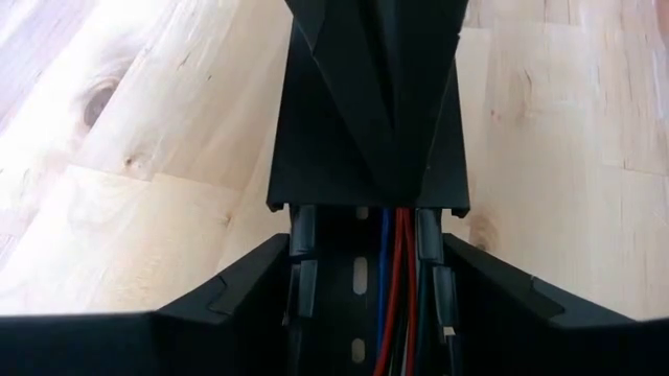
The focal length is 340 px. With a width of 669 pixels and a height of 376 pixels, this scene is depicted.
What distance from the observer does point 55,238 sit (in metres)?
0.135

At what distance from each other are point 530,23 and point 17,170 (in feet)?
0.810

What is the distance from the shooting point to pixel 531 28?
0.160 m

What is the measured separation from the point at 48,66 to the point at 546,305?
0.237 metres

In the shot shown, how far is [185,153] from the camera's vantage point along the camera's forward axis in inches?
5.77

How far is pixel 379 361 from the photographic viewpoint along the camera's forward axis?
90 millimetres

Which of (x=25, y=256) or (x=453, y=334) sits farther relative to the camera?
(x=25, y=256)

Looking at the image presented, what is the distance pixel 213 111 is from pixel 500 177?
126 mm

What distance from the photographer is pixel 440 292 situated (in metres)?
0.085

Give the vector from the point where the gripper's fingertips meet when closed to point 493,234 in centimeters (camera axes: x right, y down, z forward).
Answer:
(4.6, -0.4, 1.2)

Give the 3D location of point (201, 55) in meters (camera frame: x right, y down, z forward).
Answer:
(-0.069, -0.069, 0.169)

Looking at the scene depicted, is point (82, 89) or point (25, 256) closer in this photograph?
point (25, 256)

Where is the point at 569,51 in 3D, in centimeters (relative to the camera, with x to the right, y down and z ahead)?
(10.6, -6.4, 15.3)

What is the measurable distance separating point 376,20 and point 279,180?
4.3 cm

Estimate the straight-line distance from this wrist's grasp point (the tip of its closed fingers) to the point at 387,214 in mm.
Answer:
16

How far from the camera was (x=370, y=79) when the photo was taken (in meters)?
0.066

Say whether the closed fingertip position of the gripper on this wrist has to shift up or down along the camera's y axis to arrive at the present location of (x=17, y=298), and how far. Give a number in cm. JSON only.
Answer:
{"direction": "down", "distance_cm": 2.1}

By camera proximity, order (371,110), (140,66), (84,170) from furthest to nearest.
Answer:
(140,66)
(84,170)
(371,110)

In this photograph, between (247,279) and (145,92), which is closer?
(247,279)

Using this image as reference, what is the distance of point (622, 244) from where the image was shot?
0.117 meters

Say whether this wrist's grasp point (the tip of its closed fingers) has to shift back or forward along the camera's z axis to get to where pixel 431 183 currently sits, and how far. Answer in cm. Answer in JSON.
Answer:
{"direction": "back", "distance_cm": 2.4}

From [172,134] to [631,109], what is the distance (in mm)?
196

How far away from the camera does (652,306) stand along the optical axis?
10.9 cm

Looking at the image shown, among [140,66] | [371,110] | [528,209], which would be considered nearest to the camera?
[371,110]

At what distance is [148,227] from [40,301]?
4.6 cm

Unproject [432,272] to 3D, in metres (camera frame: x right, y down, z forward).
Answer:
(0.024, 0.020, 0.086)

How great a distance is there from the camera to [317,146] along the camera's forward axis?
8.9 cm
